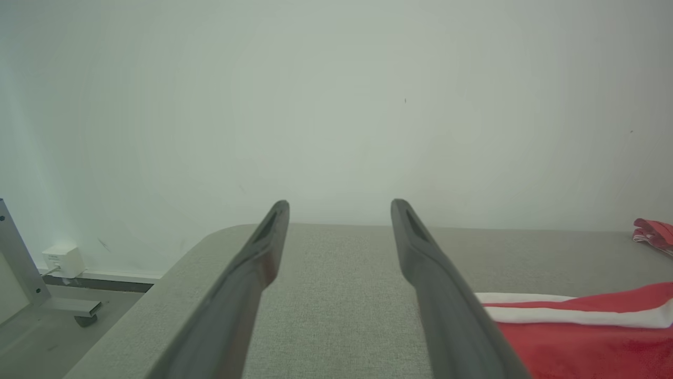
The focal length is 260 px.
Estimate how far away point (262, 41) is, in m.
0.578
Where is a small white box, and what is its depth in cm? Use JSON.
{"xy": [61, 256], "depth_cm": 74.6}
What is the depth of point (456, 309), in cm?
6.4
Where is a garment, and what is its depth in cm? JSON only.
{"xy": [599, 336], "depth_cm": 23.2}
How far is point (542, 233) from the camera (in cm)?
50.9
